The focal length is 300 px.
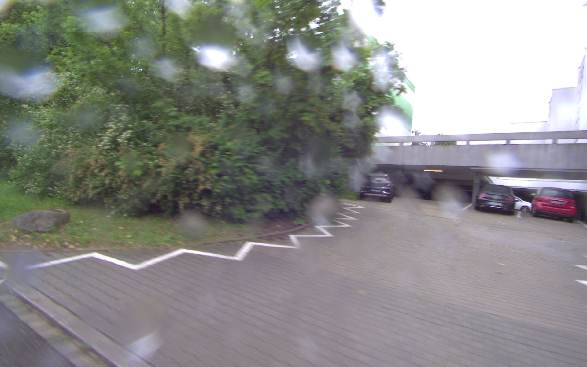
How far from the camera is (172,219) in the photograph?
22.8 ft

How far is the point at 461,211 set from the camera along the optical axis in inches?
625

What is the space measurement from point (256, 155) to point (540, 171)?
17851 mm

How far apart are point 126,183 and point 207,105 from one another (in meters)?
2.85

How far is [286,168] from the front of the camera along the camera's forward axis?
7.18 m

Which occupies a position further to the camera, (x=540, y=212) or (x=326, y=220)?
(x=540, y=212)

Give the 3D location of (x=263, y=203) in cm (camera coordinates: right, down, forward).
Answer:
(-75, 29, 737)

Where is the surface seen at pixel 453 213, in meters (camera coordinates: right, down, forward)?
(7.94, 1.03, 15.09)

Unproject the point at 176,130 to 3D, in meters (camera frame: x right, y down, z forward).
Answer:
(-2.71, -1.36, 6.92)

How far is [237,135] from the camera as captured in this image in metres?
6.68

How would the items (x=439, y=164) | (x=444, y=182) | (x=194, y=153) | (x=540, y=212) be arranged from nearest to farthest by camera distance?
(x=194, y=153), (x=540, y=212), (x=439, y=164), (x=444, y=182)

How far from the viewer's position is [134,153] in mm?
6430

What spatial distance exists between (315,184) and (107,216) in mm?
5234

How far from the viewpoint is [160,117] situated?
7.93 meters

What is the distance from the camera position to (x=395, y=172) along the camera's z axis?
28.4 metres

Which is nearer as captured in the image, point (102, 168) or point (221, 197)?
point (221, 197)

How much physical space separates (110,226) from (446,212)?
14723 millimetres

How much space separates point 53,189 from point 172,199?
478cm

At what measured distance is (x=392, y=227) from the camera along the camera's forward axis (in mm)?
9036

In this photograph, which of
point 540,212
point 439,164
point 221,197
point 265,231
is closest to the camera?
point 221,197

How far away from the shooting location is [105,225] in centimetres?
615

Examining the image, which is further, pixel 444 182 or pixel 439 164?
pixel 444 182

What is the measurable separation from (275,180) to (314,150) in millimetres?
1874
